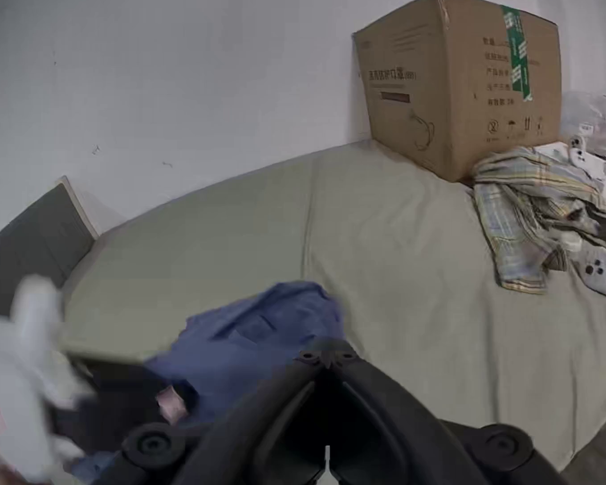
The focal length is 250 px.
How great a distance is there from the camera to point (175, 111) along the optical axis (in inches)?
35.13

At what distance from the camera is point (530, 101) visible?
0.447 m

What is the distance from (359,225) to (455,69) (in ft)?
1.437

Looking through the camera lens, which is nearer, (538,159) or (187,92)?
(538,159)

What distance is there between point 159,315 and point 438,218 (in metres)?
0.597

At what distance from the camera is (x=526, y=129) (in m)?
0.494

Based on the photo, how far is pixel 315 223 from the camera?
1.862 feet

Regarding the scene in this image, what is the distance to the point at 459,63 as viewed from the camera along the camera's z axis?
408 mm

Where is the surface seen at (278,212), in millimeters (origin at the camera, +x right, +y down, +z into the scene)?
(-64, -80, 664)

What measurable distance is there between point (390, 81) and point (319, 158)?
0.405m

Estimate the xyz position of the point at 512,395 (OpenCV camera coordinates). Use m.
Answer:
(0.221, 0.170, 0.175)

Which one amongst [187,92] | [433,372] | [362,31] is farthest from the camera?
[187,92]

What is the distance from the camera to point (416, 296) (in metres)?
0.337

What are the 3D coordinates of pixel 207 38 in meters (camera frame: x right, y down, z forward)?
(-0.406, -0.805, 0.750)

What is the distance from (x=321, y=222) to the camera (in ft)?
1.851

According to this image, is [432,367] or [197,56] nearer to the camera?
[432,367]

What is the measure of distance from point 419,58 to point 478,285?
1.922 feet

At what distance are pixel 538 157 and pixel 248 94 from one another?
3.305 feet

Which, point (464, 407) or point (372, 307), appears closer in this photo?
point (464, 407)

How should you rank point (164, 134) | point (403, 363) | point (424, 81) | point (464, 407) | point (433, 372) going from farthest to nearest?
point (164, 134)
point (424, 81)
point (403, 363)
point (433, 372)
point (464, 407)

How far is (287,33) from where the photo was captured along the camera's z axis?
31.01 inches

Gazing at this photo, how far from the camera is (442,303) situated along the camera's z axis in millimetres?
310

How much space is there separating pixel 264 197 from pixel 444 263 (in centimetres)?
57.1
